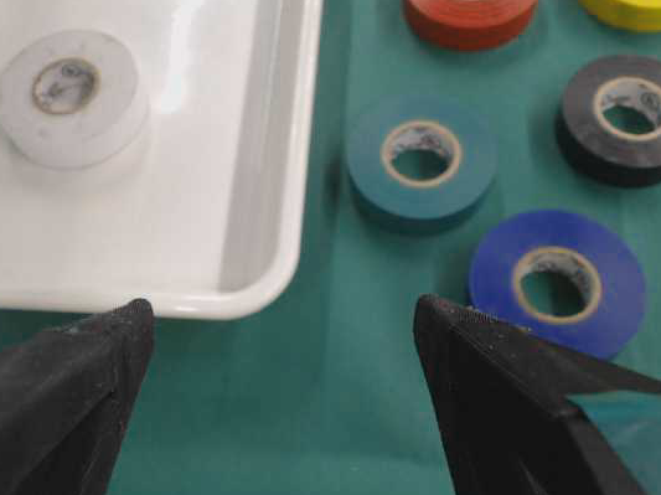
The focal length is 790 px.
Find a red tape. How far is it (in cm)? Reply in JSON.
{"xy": [458, 22], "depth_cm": 40.4}
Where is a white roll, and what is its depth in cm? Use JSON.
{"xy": [72, 106], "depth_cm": 40.4}
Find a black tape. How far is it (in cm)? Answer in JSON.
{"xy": [636, 161], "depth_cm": 36.0}
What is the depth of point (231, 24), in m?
0.441
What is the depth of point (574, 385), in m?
0.107
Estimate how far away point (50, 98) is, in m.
0.407
